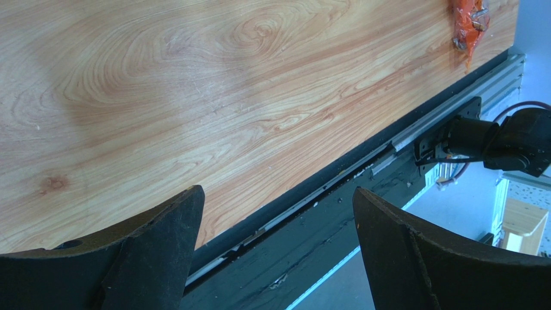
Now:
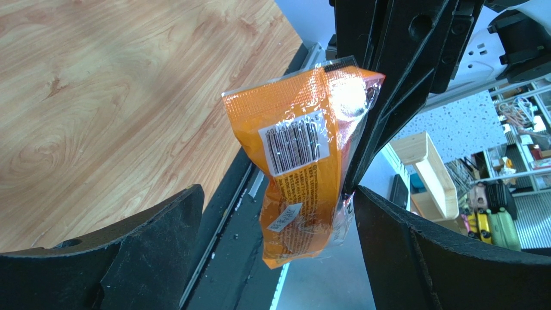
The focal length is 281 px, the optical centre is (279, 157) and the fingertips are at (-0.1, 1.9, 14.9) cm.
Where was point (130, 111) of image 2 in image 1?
[335, 32]
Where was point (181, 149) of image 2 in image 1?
[351, 94]
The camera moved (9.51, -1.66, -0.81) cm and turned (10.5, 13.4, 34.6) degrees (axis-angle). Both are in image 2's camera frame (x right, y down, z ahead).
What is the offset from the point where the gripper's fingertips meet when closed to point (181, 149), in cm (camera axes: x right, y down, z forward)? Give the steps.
In image 1: (351, 94)
Lens distortion: small
With the camera's turn undone = (351, 94) rotated by (-10.5, -13.4, -34.6) degrees = (255, 135)
Parallax in x = 255 - 181 = 74 px
Pixels from centre = 255 - 279 = -24 px
Depth = (focal length * move right - pixels from centre * move ahead) / parallax = (281 * 9.51 - (-24) * (-0.81)) / 74 = (2672.31 - 19.44) / 74 = 2652.87 / 74 = 35.8 cm
Right of the camera = (x - centre x) * depth / focal length = (181 - 279) * 35.8 / 281 = -12.5 cm
Down from the camera = (y - centre y) * depth / focal length = (149 - 157) * 35.8 / 281 = -1.0 cm
From the fingertips = (right, down, depth) - fingertips = (-12.5, -1.0, 35.8) - (-0.1, 1.9, 14.9) = (-12.4, -2.9, 20.9) cm
Between the fingers? no
